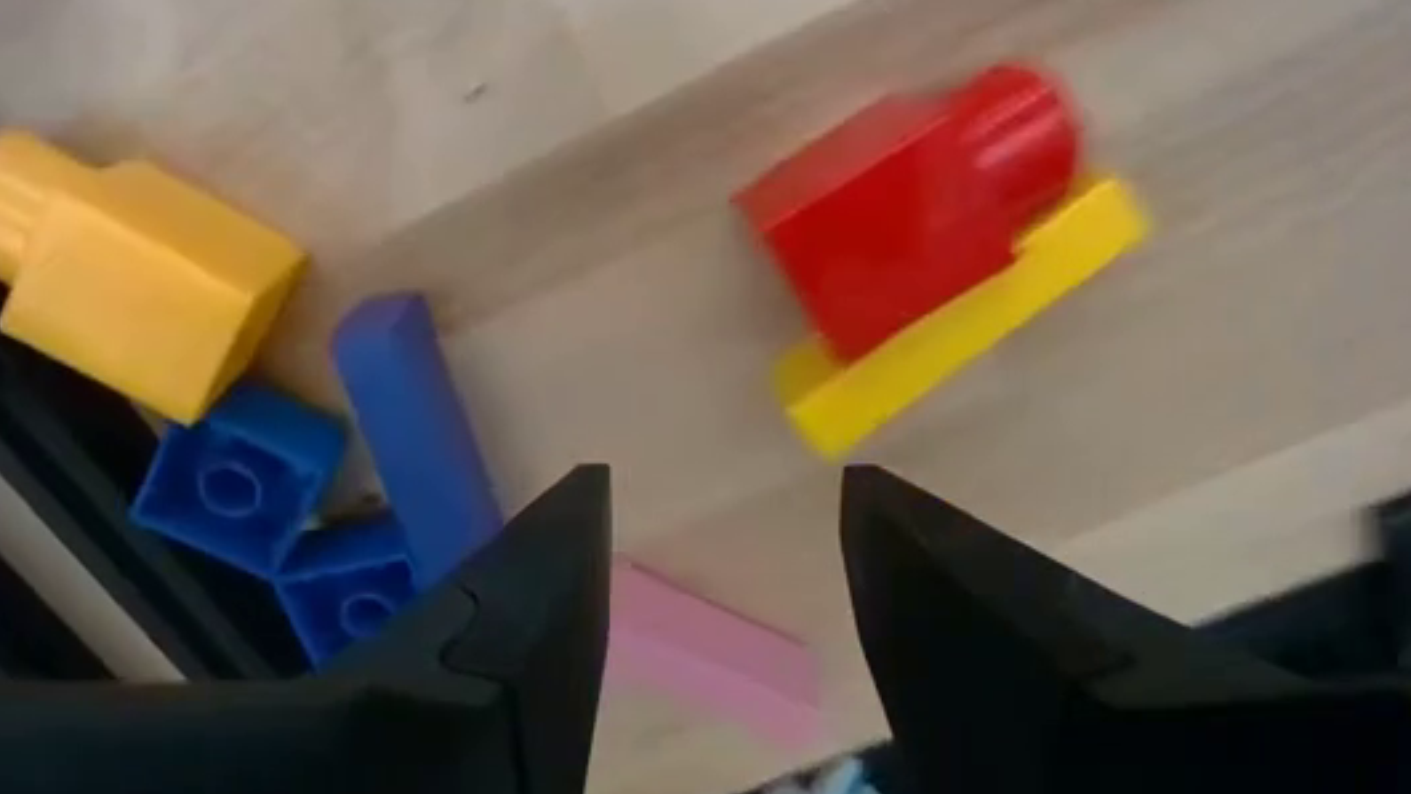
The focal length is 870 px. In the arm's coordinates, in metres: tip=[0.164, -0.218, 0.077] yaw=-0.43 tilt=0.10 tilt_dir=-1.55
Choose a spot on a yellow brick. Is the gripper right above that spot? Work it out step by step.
Yellow brick: pixel (129, 270)
Going straight down, the gripper lands at: (668, 277)
Error right in the image ≈ -0.099 m
Error up in the image ≈ 0.014 m
Image right, in the arm's axes = (cos(yaw), sin(yaw)) = (cos(-0.43), sin(-0.43)) = (0.909, -0.417)
Image up, in the arm's axes = (-sin(yaw), cos(yaw)) = (0.417, 0.909)
Move = error right × image right + error up × image up = -0.099 × (0.909, -0.417) + 0.014 × (0.417, 0.909) = (-0.084, 0.054) m
Target = tip + move = (0.164, -0.218) + (-0.084, 0.054) = (0.080, -0.164) m
Length of the move = √((-0.084)² + 0.054²) = 0.100 m
Lined up (within 0.02 m)? 0.100 ≥ 0.02, so no
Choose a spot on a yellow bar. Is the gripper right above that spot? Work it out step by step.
Yellow bar: pixel (965, 323)
Going straight down, the gripper lands at: (668, 277)
Error right in the image ≈ 0.054 m
Error up in the image ≈ 0.000 m
Image right, in the arm's axes = (cos(yaw), sin(yaw)) = (cos(-0.43), sin(-0.43)) = (0.909, -0.417)
Image up, in the arm's axes = (-sin(yaw), cos(yaw)) = (0.417, 0.909)
Move = error right × image right + error up × image up = 0.054 × (0.909, -0.417) + 0.000 × (0.417, 0.909) = (0.049, -0.023) m
Target = tip + move = (0.164, -0.218) + (0.049, -0.023) = (0.213, -0.241) m
Length of the move = √(0.049² + (-0.023)²) = 0.054 m
Lined up (within 0.02 m)? 0.054 ≥ 0.02, so no
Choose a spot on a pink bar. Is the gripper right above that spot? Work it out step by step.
Pink bar: pixel (698, 646)
Going straight down, the gripper lands at: (668, 277)
Error right in the image ≈ 0.007 m
Error up in the image ≈ -0.092 m
Image right, in the arm's axes = (cos(yaw), sin(yaw)) = (cos(-0.43), sin(-0.43)) = (0.909, -0.417)
Image up, in the arm's axes = (-sin(yaw), cos(yaw)) = (0.417, 0.909)
Move = error right × image right + error up × image up = 0.007 × (0.909, -0.417) + (-0.092) × (0.417, 0.909) = (-0.032, -0.087) m
Target = tip + move = (0.164, -0.218) + (-0.032, -0.087) = (0.132, -0.305) m
Length of the move = √((-0.032)² + (-0.087)²) = 0.093 m
Lined up (within 0.02 m)? 0.093 ≥ 0.02, so no
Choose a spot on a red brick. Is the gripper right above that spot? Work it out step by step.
Red brick: pixel (911, 190)
Going straight down, the gripper lands at: (668, 277)
Error right in the image ≈ 0.039 m
Error up in the image ≈ 0.027 m
Image right, in the arm's axes = (cos(yaw), sin(yaw)) = (cos(-0.43), sin(-0.43)) = (0.909, -0.417)
Image up, in the arm's axes = (-sin(yaw), cos(yaw)) = (0.417, 0.909)
Move = error right × image right + error up × image up = 0.039 × (0.909, -0.417) + 0.027 × (0.417, 0.909) = (0.047, 0.008) m
Target = tip + move = (0.164, -0.218) + (0.047, 0.008) = (0.211, -0.210) m
Length of the move = √(0.047² + 0.008²) = 0.048 m
Lined up (within 0.02 m)? 0.048 ≥ 0.02, so no
